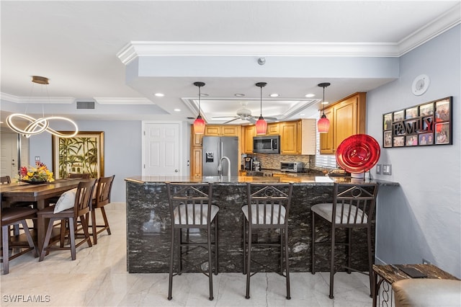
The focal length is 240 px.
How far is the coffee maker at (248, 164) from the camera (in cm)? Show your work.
Opposite edges: (248, 155), (248, 170)
True size ~ 39.8 cm
Apparent size = 170 - 155 = 15 px
Depth = focal length * true size / apparent size = 240 * 39.8 / 15 = 636.8 cm
